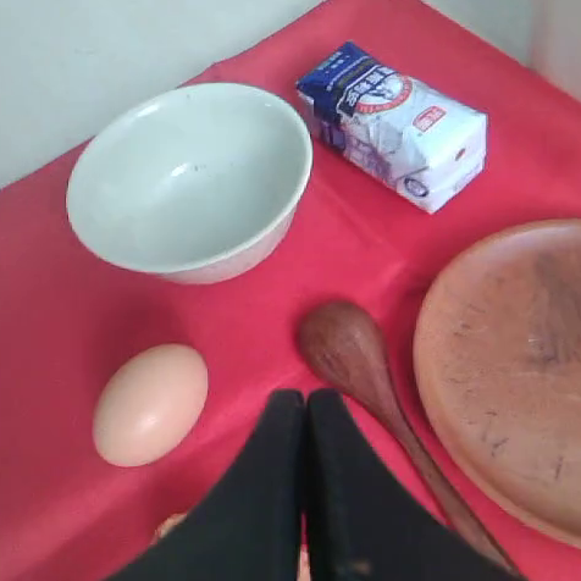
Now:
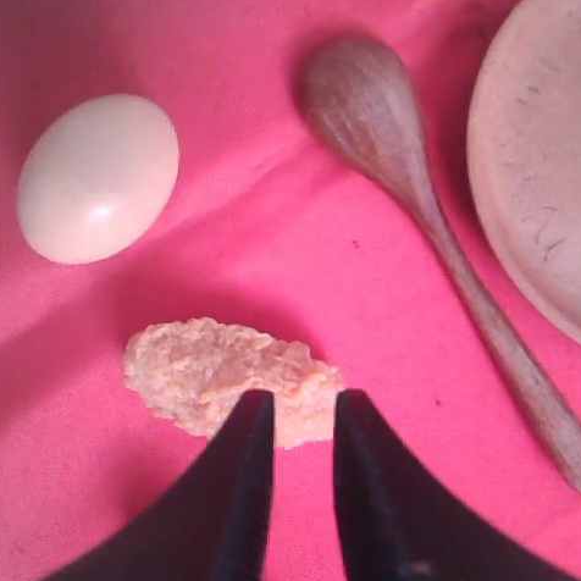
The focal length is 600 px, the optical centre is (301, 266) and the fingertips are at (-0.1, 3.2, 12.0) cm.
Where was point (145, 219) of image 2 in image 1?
[180, 428]
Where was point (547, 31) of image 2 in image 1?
[471, 286]
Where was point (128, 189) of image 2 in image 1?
[170, 405]
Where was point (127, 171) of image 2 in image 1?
[170, 393]
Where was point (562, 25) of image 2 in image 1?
[482, 282]
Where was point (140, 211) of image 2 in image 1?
[176, 422]
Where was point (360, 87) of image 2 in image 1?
[335, 330]
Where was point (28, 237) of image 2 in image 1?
[98, 446]
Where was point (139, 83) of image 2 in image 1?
[190, 342]
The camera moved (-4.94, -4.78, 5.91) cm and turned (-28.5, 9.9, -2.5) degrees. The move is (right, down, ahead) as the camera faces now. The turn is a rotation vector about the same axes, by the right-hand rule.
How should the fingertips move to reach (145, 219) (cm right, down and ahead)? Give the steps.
Same point in image 1: (180, 428)
Lens distortion: small
Corrected for the turn = (180, 428) rotated by (28.5, -9.9, 2.5) degrees = (65, 115)
Disparity in y = 115 - 219 = -104 px
Pixels from centre = 115 - 266 = -151 px
Depth = (focal length * move down - pixels from centre * move ahead) / disparity = (600 * (-4.78) - (-151) * 5.91) / (-104) = (-2868 - (-892.41)) / (-104) = -1975.59 / (-104) = 19.0 cm
Right of the camera = (x - centre x) * depth / focal length = (145 - 301) * 19.0 / 600 = -4.9 cm
Down from the camera = (y - centre y) * depth / focal length = (219 - 266) * 19.0 / 600 = -1.5 cm
From the fingertips = (right, down, depth) - fingertips = (-4.9, -1.5, 19.0) - (-0.1, 3.2, 12.0) = (-4.8, -4.7, 7.0) cm
If I closed now, would that point be between the fingertips? no
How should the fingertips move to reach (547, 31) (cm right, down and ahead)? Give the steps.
Same point in image 1: (471, 286)
Lens distortion: small
Corrected for the turn = (471, 286) rotated by (28.5, -9.9, 2.5) degrees = (380, -24)
Disparity in x = 380 - 547 = -167 px
Pixels from centre = 380 - 301 = 79 px
Depth = (focal length * move right - pixels from centre * move ahead) / disparity = (600 * (-4.94) - 79 * 5.91) / (-167) = (-2964 - 466.89) / (-167) = -3430.89 / (-167) = 20.5 cm
Right of the camera = (x - centre x) * depth / focal length = (547 - 301) * 20.5 / 600 = 8.4 cm
Down from the camera = (y - centre y) * depth / focal length = (31 - 266) * 20.5 / 600 = -8.0 cm
From the fingertips = (right, down, depth) - fingertips = (8.4, -8.0, 20.5) - (-0.1, 3.2, 12.0) = (8.5, -11.2, 8.5) cm
If I closed now, would that point be between the fingertips? no
